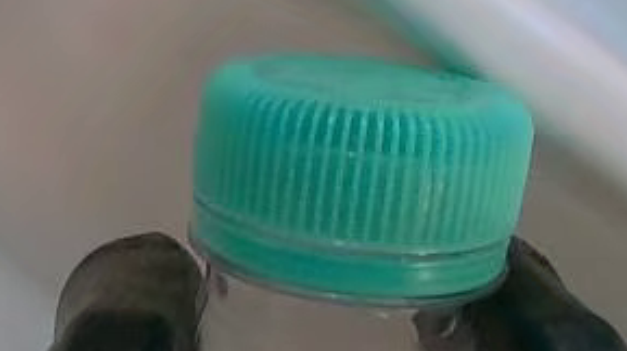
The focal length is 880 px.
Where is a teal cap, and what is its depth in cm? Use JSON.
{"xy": [359, 178], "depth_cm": 7.3}
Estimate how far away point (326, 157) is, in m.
0.07
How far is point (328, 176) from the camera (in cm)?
7.3
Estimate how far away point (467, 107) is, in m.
0.08
